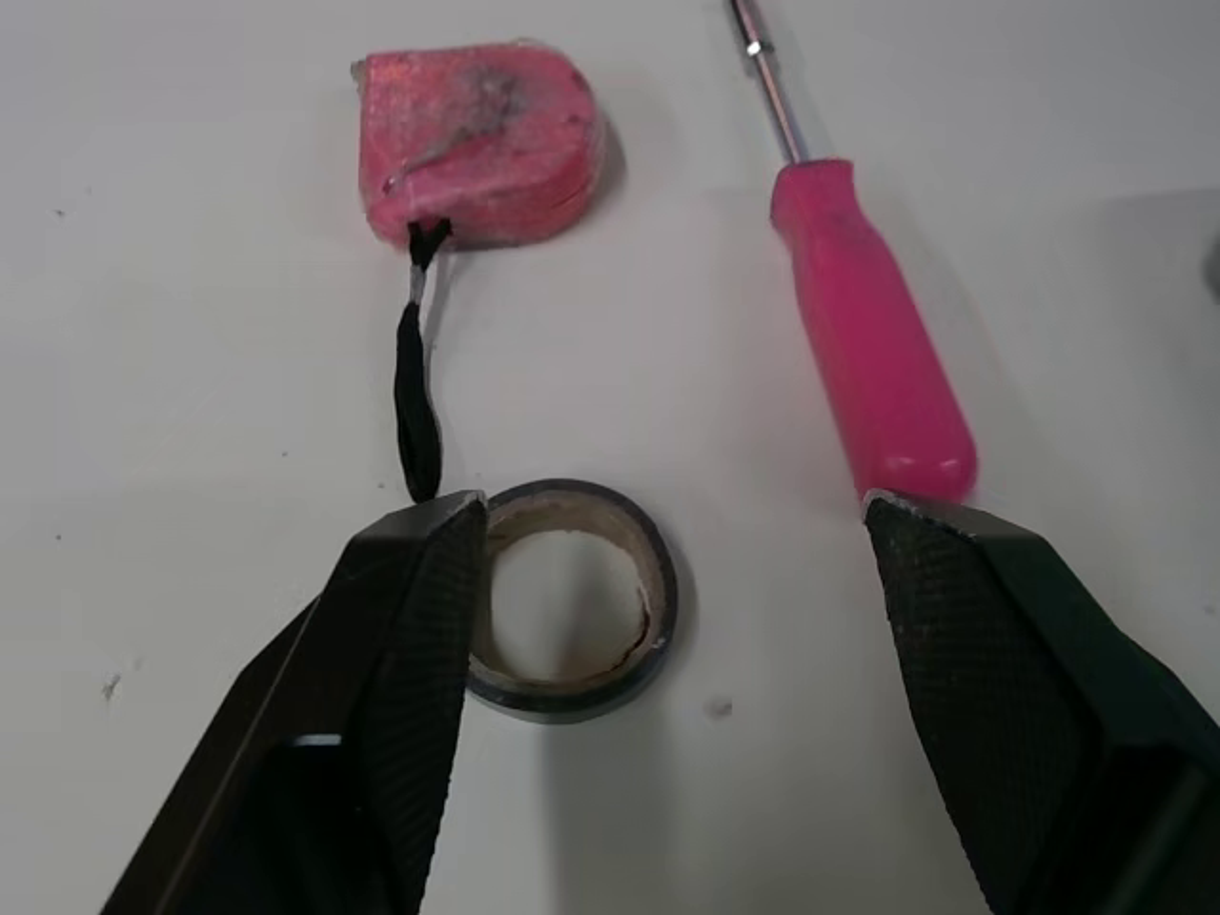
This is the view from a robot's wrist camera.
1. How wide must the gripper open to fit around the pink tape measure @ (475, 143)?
6 centimeters
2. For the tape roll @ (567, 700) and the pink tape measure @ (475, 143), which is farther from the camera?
the pink tape measure
